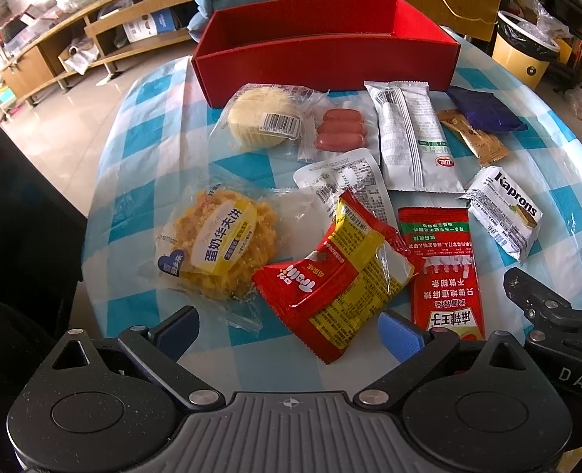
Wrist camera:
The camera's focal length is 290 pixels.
How far into the scene is the red spicy strip pack at (445, 271), counting from the camera?
Approx. 0.184m
From the camera's point of view, is the red-and-yellow Trolli pack at (337, 279) more than 0.34m away? Return a boolean.
False
Find out if the empty red box at (326, 59) is farther than 0.12m from the camera
Return a boolean.
True
Not the pixel distance, the real one: how far is the red-and-yellow Trolli pack at (337, 279) from the point at (54, 176)?
Approx. 1.002m
